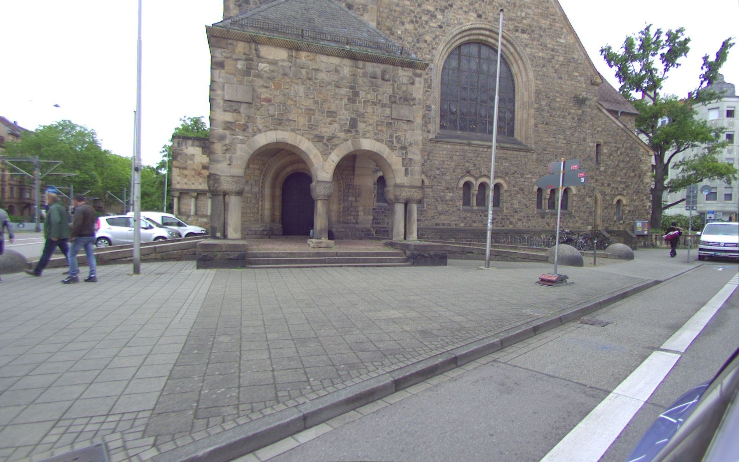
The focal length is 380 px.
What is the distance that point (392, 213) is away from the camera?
13.8m

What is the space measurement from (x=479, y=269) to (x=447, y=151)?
11.9m

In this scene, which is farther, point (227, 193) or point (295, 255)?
point (227, 193)

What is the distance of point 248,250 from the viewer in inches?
424

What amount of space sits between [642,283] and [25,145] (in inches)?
3766

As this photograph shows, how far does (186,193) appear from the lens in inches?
1019

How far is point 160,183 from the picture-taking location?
3818 cm

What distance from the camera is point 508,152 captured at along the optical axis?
75.3 feet

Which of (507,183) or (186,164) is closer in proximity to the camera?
(507,183)

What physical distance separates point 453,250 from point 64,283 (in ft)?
36.5

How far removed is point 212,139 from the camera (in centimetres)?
1135

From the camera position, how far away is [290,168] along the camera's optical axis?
700 inches

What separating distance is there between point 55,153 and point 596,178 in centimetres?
8633

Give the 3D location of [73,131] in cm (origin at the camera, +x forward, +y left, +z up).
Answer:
(7730, 5890, 1842)

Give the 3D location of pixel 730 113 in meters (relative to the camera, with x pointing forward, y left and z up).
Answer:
(52.55, -50.38, 14.91)

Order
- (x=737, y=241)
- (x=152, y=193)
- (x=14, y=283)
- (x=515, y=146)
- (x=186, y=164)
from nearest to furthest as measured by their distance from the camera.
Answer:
(x=14, y=283) → (x=737, y=241) → (x=515, y=146) → (x=186, y=164) → (x=152, y=193)

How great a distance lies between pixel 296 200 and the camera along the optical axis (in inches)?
726

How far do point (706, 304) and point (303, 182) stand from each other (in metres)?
15.1

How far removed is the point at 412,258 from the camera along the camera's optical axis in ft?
37.9

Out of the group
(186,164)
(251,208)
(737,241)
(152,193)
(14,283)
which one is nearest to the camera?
(14,283)

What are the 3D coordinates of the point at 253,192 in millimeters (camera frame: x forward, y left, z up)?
(16886, 4893, 1465)

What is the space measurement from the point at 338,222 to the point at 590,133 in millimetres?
18180

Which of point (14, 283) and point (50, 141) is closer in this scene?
point (14, 283)
